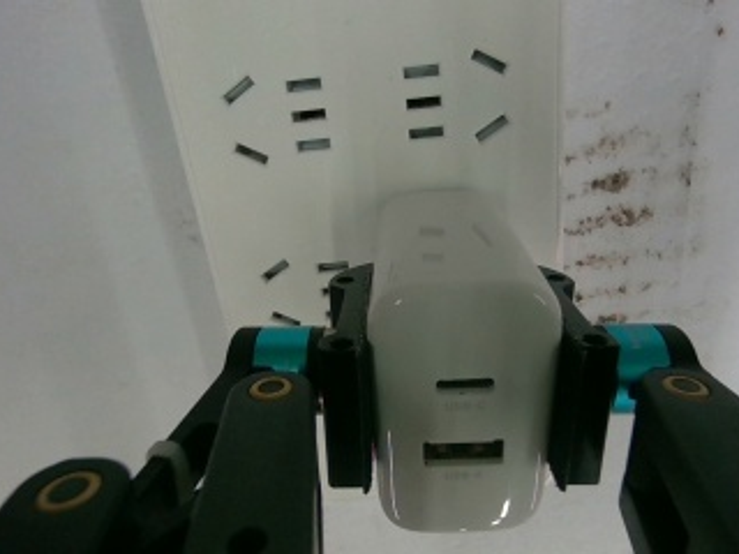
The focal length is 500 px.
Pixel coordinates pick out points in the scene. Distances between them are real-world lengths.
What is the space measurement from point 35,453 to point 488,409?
18.7 centimetres

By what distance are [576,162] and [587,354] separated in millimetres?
81

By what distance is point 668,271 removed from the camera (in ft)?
0.484

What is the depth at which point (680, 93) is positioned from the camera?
12.9cm

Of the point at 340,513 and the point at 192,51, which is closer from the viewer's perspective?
the point at 192,51

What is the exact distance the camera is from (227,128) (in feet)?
0.371

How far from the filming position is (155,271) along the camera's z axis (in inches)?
6.27

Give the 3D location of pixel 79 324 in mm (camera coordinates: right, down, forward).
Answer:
(-95, 15, 169)

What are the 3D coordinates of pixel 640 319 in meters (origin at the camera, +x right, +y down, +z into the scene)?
(0.086, 0.013, 0.154)

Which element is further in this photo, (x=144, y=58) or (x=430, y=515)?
(x=144, y=58)

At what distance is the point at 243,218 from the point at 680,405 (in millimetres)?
96

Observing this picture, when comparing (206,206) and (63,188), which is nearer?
(206,206)

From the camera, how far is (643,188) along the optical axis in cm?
13.9

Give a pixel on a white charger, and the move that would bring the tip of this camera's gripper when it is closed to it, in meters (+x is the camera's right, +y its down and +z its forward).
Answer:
(460,382), offset (0.000, 0.010, -0.035)

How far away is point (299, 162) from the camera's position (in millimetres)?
115

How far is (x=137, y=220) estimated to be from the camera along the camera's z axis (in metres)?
0.153

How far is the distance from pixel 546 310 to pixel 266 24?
0.265ft

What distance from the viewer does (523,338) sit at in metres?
0.074
